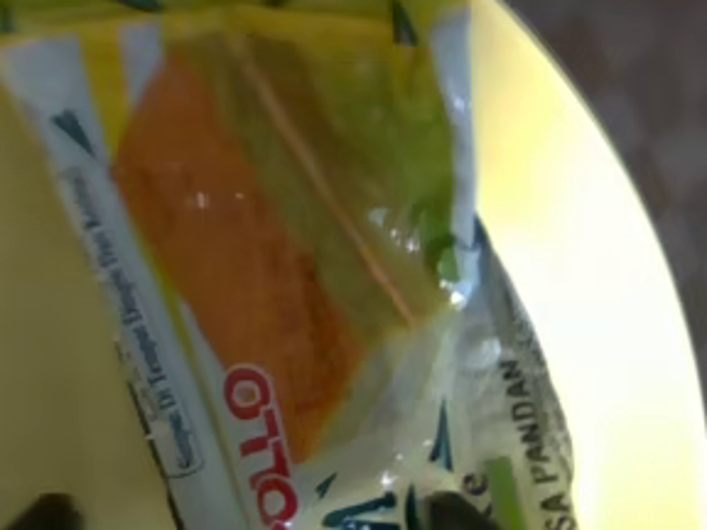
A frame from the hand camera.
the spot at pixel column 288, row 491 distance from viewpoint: 97 millimetres
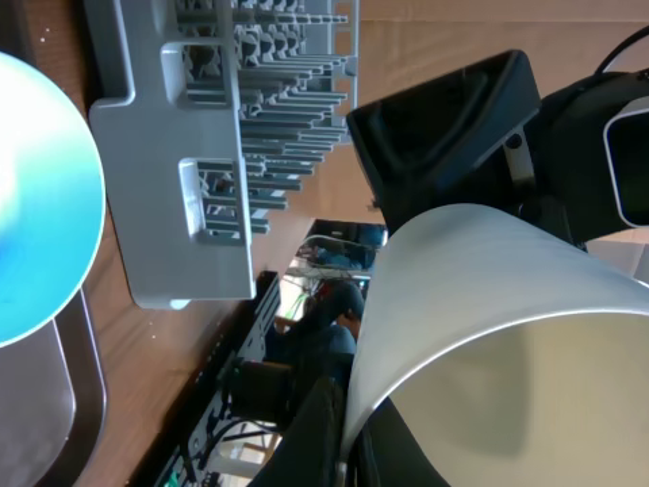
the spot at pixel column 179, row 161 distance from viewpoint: 292 millimetres
